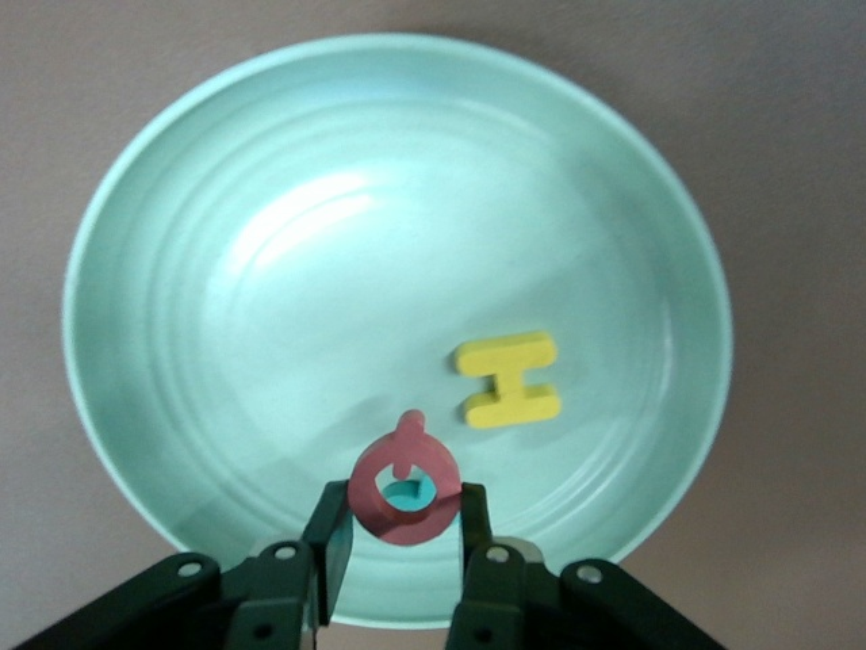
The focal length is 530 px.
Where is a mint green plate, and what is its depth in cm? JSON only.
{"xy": [161, 203], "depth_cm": 15.1}
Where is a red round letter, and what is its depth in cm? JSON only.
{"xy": [370, 488], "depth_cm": 14.3}
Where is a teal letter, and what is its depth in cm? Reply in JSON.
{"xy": [403, 496], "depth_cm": 15.1}
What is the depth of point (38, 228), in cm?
16.7
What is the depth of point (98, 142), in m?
0.157
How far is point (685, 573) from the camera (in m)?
0.225
